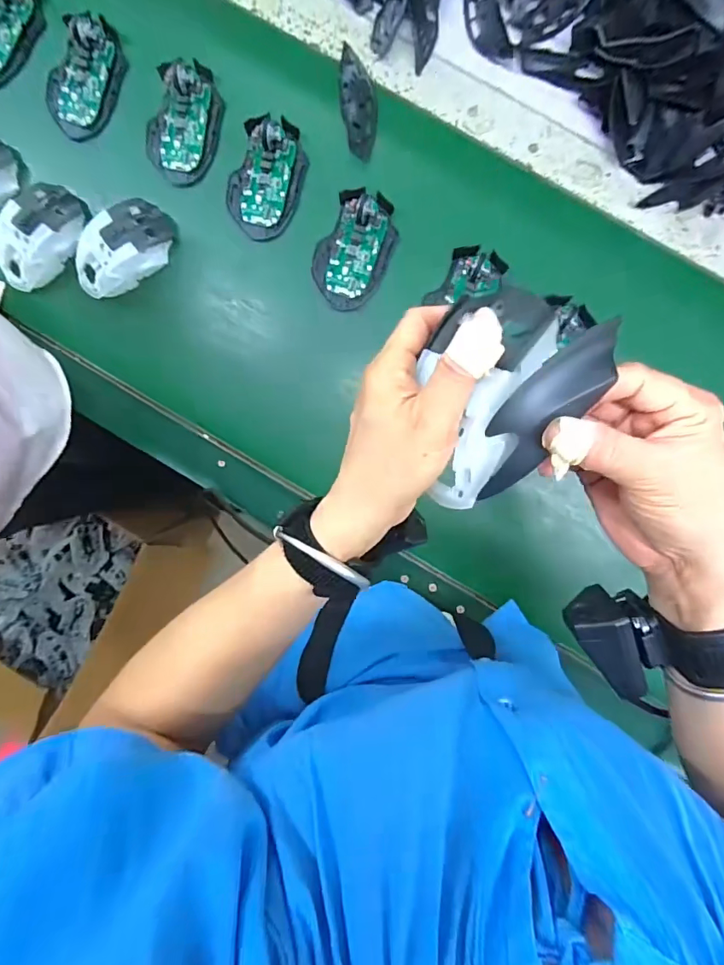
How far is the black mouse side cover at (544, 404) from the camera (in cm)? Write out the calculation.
Endpoints: (616, 342), (477, 495)
True size ≈ 9.9 cm
Apparent size = √((616 − 477)² + (495 − 342)²) = 207 px
Focal length ≈ 490 px
Depth = focal length × true size / apparent size = 490 × 9.9 / 207 = 23.4 cm
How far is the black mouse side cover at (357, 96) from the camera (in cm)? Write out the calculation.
Endpoints: (353, 50), (364, 163)
True size ≈ 11.5 cm
Apparent size = √((364 − 353)² + (163 − 50)²) = 114 px
Depth = focal length × true size / apparent size = 490 × 11.5 / 114 = 49.4 cm
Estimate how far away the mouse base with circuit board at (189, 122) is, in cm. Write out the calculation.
Endpoints: (196, 59), (172, 184)
True size ≈ 13.2 cm
Apparent size = √((196 − 172)² + (184 − 59)²) = 127 px
Depth = focal length × true size / apparent size = 490 × 13.2 / 127 = 50.9 cm
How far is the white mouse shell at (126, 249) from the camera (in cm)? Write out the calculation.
Endpoints: (76, 248), (172, 248)
True size ≈ 10.1 cm
Apparent size = 172 − 76 = 96 px
Depth = focal length × true size / apparent size = 490 × 10.1 / 96 = 51.6 cm
